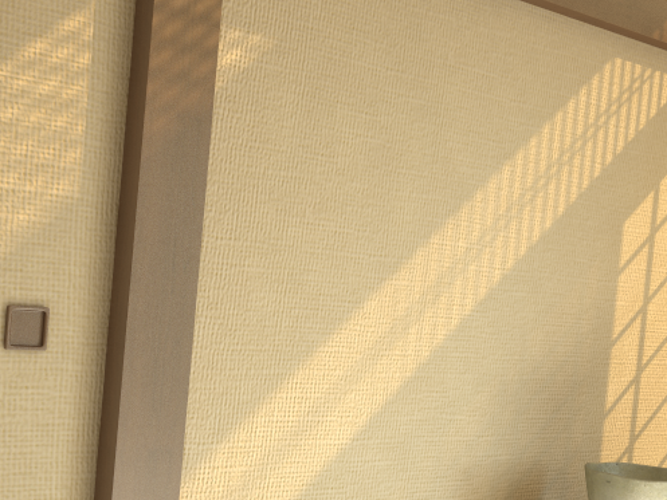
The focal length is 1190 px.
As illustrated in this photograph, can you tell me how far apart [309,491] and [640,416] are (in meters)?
1.53

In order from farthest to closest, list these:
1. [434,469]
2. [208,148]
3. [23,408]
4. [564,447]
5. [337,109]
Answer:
[564,447]
[434,469]
[337,109]
[208,148]
[23,408]

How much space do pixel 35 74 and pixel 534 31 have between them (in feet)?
5.59

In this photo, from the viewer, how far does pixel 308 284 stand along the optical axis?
321cm

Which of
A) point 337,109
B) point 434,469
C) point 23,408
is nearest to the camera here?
point 23,408

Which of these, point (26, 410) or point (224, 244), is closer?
point (26, 410)

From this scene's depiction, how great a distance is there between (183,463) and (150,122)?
852 millimetres

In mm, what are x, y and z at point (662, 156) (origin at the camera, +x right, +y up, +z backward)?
(1165, 331, -4232)

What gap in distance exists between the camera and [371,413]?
3.38 meters

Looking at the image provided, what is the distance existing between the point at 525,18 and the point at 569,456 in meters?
1.45

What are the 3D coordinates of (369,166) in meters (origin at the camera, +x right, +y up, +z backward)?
(0.10, 0.23, -3.34)

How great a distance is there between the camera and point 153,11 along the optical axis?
2.79 metres

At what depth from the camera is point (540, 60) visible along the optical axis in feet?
12.4

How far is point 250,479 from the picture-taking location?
3.11 m

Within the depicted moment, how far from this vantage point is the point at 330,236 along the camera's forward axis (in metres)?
3.26

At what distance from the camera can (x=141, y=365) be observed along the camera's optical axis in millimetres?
2797

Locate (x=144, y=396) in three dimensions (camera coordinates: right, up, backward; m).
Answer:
(-0.45, -0.35, -2.80)

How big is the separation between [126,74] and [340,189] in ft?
2.33

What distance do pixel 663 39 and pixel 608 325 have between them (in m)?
0.99

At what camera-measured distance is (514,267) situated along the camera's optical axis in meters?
3.75

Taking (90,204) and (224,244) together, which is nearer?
(90,204)

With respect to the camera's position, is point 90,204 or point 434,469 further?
point 434,469

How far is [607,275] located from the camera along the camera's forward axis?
4.06m
